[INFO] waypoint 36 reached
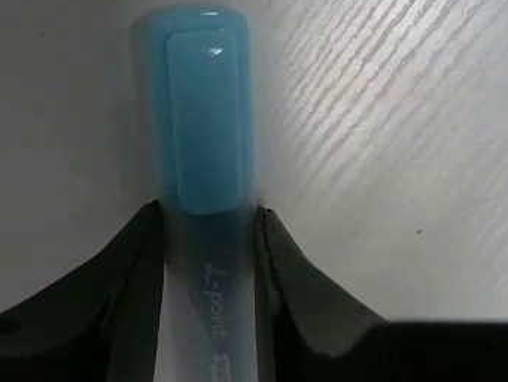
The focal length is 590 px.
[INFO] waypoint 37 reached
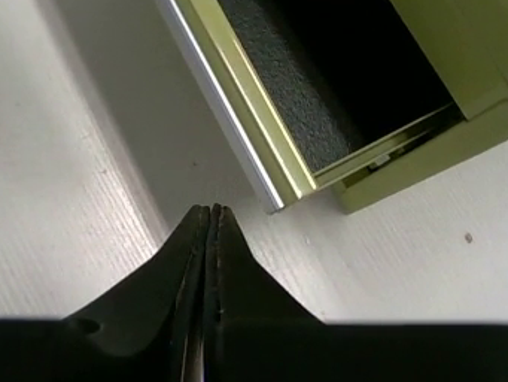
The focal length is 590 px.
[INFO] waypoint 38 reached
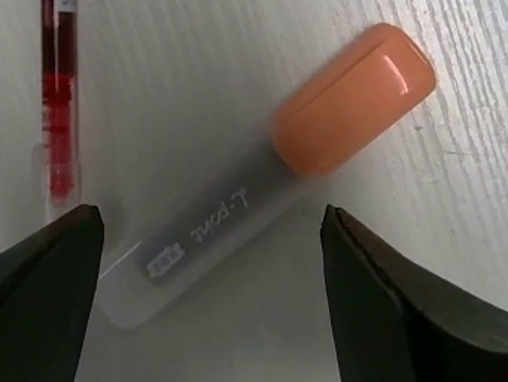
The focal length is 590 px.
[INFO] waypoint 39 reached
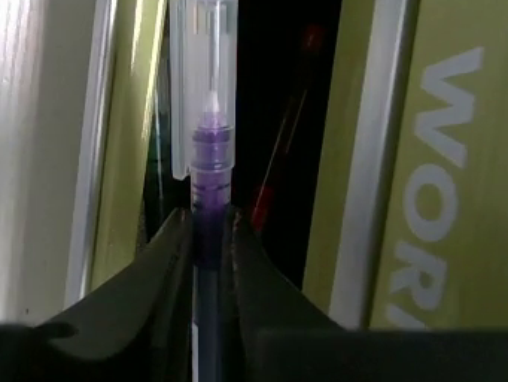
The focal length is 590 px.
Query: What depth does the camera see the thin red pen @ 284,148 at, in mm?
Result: 260 millimetres, roughly.
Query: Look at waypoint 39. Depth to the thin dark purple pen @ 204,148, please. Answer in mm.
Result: It's about 143 millimetres away.
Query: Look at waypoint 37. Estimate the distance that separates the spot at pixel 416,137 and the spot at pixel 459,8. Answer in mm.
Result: Roughly 70 millimetres in a straight line.
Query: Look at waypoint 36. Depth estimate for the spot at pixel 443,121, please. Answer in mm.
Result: It's roughly 148 millimetres from the lens.
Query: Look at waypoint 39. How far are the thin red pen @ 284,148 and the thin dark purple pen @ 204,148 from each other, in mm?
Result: About 120 millimetres apart.
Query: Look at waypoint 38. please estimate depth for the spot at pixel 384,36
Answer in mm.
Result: I'd say 151 millimetres.
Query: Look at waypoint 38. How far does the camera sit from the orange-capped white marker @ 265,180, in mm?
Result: Around 166 millimetres.
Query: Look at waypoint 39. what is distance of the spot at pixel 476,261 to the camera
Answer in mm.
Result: Around 122 millimetres.
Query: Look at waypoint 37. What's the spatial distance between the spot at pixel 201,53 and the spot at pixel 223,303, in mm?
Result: Best guess: 157 millimetres.
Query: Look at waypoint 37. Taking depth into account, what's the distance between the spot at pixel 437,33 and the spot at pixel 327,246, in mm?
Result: approx 170 millimetres
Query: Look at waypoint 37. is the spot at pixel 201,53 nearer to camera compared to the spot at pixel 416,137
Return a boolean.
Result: true
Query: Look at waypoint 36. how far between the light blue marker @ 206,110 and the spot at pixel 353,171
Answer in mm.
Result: roughly 43 millimetres
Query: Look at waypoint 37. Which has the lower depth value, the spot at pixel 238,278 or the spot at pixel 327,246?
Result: The spot at pixel 238,278 is closer to the camera.
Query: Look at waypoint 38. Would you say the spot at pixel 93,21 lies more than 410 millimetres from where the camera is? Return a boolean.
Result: false
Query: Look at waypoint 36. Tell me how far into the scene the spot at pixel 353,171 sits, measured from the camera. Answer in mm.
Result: 152 millimetres, roughly.
